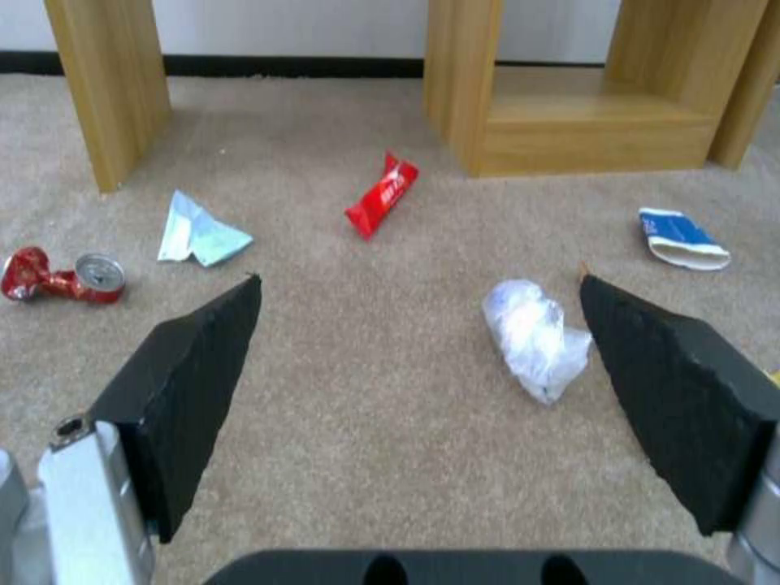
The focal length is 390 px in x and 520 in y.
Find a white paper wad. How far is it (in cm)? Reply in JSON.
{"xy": [536, 337], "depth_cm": 40.5}
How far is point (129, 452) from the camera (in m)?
0.07
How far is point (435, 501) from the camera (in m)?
0.35
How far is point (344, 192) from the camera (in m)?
0.73
